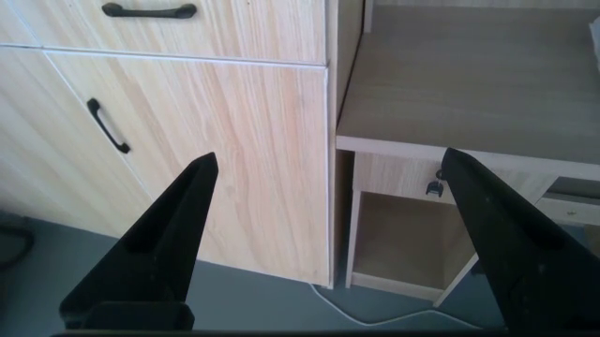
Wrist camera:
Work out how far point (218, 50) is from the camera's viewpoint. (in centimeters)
approximately 37.9 centimeters
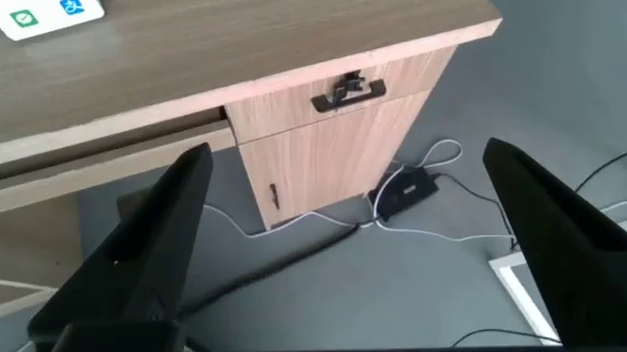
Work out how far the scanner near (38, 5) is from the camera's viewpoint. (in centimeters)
approximately 34.5 centimeters
